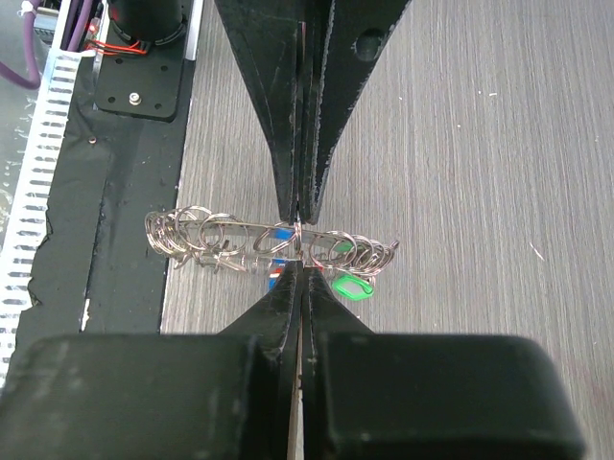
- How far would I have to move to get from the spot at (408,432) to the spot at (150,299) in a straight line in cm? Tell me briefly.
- The Euclidean distance from the spot at (408,432) to the spot at (150,299) measures 32.1cm.
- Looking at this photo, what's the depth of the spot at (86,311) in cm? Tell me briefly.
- Looking through the camera, the spot at (86,311) is about 30.2cm away.
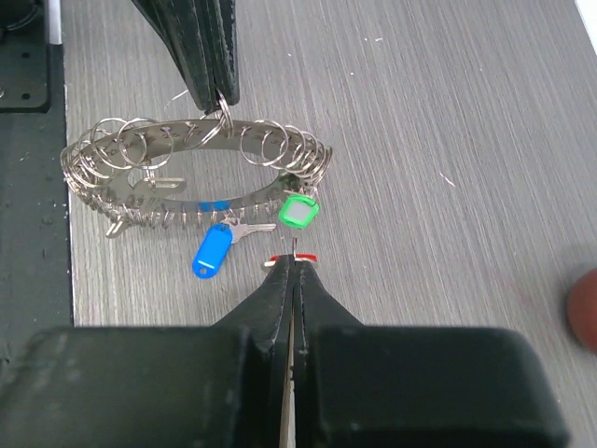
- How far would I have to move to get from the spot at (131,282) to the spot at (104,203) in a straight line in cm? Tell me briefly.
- The Euclidean distance from the spot at (131,282) to the spot at (104,203) measures 12.0cm.
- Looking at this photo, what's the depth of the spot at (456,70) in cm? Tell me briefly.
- Looking through the camera, the spot at (456,70) is about 45.3cm away.
